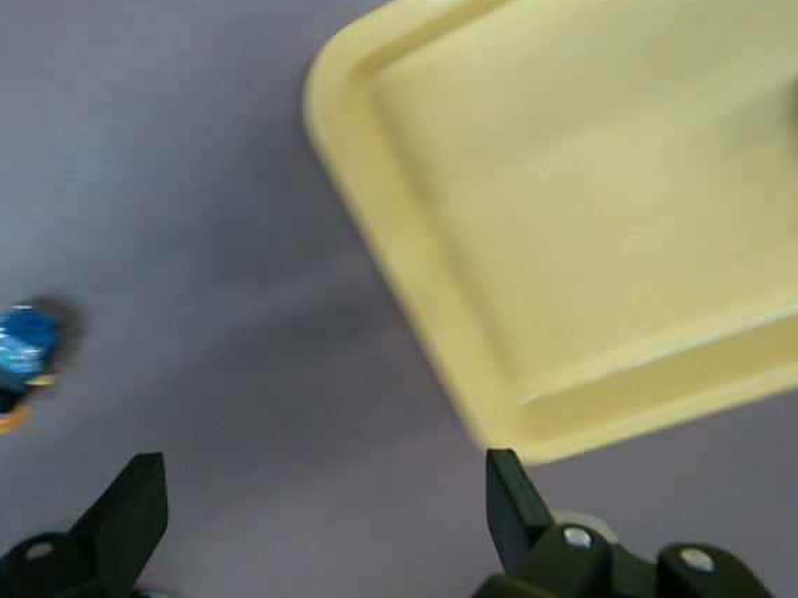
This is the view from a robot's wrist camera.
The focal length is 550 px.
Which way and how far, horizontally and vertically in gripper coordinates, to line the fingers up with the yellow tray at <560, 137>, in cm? right: 11; up: 11
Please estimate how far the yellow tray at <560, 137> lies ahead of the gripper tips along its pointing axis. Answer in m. 0.12
